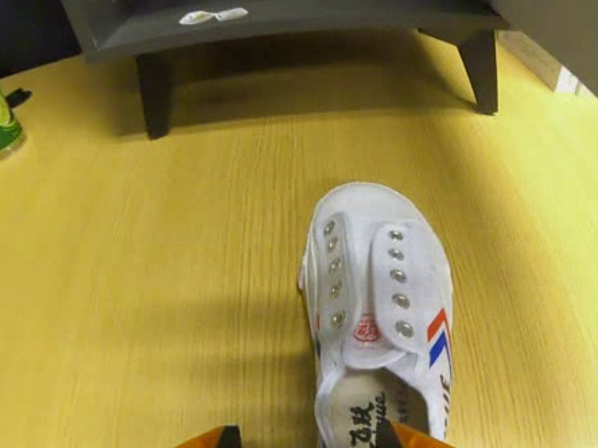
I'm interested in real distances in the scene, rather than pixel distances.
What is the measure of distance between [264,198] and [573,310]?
9.58 inches

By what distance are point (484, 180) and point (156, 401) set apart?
0.300 meters

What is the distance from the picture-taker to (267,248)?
307 mm

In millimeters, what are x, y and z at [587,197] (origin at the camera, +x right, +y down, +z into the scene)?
(237, -29, 308)

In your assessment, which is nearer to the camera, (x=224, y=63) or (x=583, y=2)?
(x=583, y=2)

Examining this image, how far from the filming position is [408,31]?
524 millimetres

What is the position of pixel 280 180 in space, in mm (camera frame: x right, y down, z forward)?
(-15, -40, 351)

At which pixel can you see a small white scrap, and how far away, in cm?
(225,15), 32.1 cm

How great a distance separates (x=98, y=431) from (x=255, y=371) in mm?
111

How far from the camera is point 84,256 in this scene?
32.3cm

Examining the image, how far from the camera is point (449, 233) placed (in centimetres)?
29.9

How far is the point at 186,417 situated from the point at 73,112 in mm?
442

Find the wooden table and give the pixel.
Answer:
(66,327)

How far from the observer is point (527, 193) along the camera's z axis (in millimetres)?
317

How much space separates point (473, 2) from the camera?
30.7cm

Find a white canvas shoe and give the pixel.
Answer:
(376,314)

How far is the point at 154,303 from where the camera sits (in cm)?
28.6

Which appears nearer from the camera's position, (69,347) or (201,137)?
(69,347)

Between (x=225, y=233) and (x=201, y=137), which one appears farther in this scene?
(x=201, y=137)

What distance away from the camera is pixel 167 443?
0.218 m
